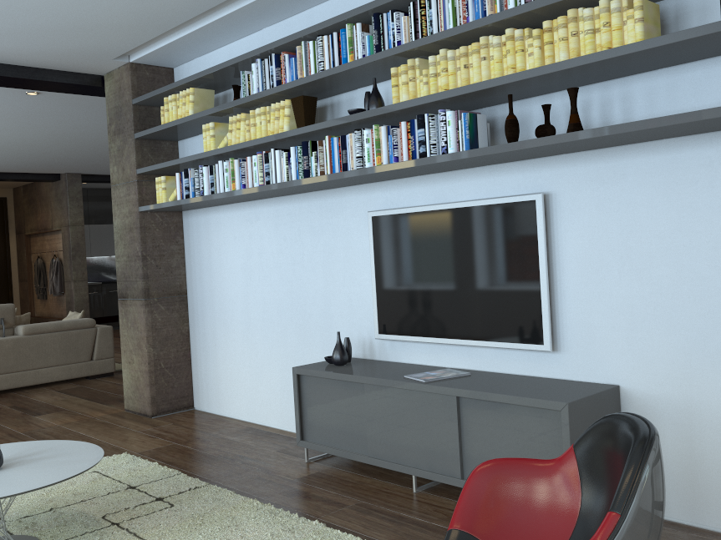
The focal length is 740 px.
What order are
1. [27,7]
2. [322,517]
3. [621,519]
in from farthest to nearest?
[27,7] → [322,517] → [621,519]

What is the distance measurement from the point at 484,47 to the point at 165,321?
393 cm

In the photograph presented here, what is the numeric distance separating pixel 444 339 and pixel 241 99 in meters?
2.17

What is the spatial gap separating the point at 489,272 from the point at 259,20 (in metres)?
2.63

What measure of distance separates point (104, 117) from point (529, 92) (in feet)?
20.5

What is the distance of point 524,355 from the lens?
12.9 feet

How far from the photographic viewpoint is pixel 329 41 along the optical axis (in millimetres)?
4425

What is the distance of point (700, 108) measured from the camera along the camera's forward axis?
3.15m

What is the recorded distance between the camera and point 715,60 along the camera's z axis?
10.2 ft

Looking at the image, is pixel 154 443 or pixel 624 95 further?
pixel 154 443

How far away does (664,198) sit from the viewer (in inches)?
130

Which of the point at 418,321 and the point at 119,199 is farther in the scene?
the point at 119,199

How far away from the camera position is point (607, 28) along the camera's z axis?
10.2 ft

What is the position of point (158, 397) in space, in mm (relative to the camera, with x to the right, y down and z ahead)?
(-1712, 1082, 6353)

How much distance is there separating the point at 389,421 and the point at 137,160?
11.3ft

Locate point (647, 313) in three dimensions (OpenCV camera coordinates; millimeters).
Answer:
(1329, 201, 3398)

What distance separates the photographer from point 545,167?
12.3ft

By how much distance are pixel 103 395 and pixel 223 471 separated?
3396 mm

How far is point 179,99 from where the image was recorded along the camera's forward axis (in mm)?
5755

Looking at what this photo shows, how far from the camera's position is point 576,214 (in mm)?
3642

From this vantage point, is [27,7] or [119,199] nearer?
[27,7]

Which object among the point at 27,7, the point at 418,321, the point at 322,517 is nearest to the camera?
the point at 322,517

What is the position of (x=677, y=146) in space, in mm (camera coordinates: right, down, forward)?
(1408, -548, 3239)
